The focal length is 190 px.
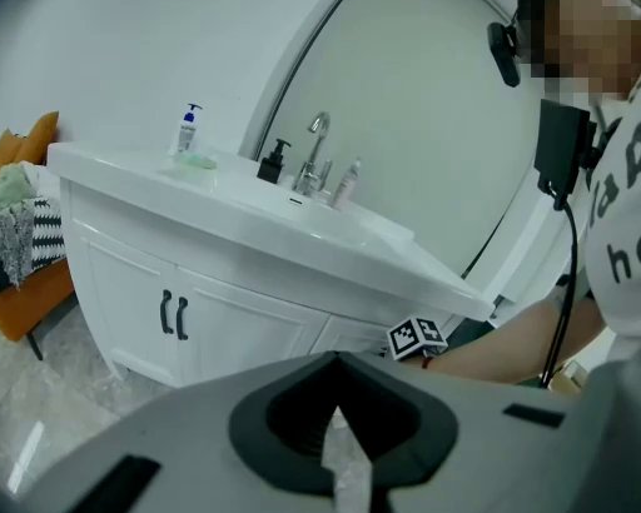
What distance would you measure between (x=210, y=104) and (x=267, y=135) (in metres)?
0.29

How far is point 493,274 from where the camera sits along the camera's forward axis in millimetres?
955

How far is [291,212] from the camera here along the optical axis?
59.2 centimetres

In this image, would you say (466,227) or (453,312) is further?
(466,227)

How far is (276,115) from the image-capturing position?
2.314 feet

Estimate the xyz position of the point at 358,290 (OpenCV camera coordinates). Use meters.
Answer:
(0.066, 0.060, 0.318)

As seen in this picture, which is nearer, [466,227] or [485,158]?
[485,158]

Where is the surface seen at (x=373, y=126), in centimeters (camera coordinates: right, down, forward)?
(23.1, -59.2, 74.1)

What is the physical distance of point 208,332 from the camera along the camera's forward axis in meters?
0.35

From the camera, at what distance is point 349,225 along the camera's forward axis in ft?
2.08

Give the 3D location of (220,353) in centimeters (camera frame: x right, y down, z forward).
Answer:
(-22.8, 21.7, 37.8)

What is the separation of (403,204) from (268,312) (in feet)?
2.87

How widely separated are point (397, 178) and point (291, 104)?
59.9cm

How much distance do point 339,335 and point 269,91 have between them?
85.1cm

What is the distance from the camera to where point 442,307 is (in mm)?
310

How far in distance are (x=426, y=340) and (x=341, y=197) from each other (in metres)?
0.50

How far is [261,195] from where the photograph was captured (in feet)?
1.84

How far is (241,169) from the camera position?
579mm

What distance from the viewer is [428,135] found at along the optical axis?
2.480 feet

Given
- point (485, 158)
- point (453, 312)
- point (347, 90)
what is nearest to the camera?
point (453, 312)

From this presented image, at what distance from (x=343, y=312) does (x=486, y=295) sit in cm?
128.4

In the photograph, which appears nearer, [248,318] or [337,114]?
[248,318]

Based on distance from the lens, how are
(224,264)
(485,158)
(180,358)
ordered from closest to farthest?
(224,264)
(180,358)
(485,158)
